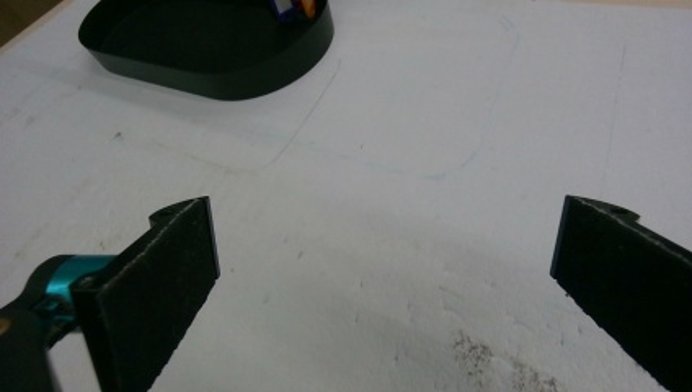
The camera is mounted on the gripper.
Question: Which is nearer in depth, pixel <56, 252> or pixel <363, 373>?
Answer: pixel <363, 373>

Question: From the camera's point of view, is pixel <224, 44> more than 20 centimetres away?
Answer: yes

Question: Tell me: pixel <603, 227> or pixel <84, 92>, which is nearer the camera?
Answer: pixel <603, 227>

